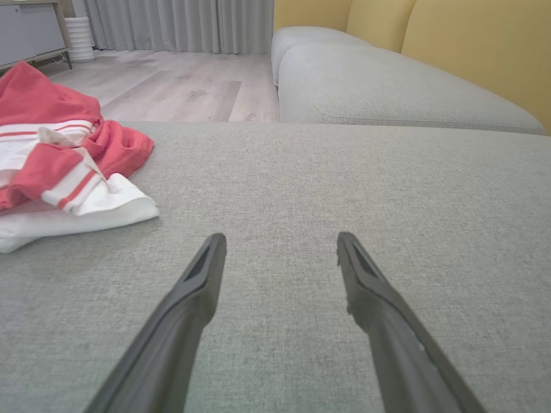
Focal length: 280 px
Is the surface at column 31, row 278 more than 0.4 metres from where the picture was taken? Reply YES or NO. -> NO
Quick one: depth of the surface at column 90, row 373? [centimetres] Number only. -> 12.4
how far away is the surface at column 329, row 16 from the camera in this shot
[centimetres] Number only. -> 238.4
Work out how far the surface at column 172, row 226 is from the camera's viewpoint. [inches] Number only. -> 7.8
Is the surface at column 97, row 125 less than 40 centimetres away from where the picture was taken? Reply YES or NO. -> YES
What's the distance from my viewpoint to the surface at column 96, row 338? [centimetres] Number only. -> 13.6
